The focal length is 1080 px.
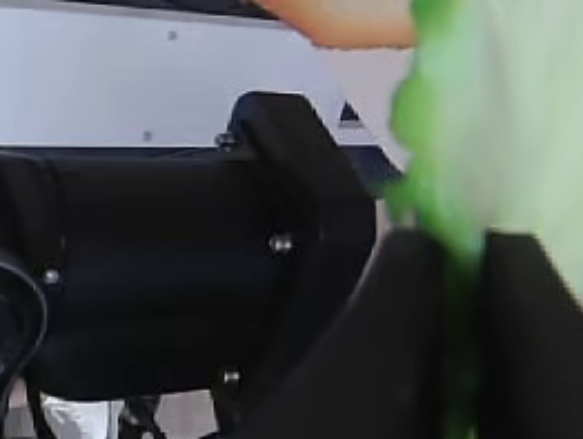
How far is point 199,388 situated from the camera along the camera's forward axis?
482mm

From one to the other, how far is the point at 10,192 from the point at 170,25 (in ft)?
1.90

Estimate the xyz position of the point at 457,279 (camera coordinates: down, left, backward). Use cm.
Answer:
(0.6, -1.7, -11.2)

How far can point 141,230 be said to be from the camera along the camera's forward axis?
0.43 m

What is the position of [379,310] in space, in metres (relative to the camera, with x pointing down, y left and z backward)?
(0.008, -0.008, -0.099)

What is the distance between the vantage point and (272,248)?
1.468 ft

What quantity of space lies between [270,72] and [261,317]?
2.008 feet

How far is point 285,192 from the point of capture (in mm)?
453

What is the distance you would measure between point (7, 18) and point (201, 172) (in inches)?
20.53

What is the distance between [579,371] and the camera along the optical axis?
8.7 cm

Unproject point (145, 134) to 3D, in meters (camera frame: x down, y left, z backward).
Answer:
(-0.079, 0.133, -1.036)

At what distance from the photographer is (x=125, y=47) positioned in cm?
98.2

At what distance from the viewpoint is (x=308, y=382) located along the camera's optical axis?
8.9 cm

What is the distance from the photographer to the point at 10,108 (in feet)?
3.17

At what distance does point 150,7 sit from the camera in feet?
3.40
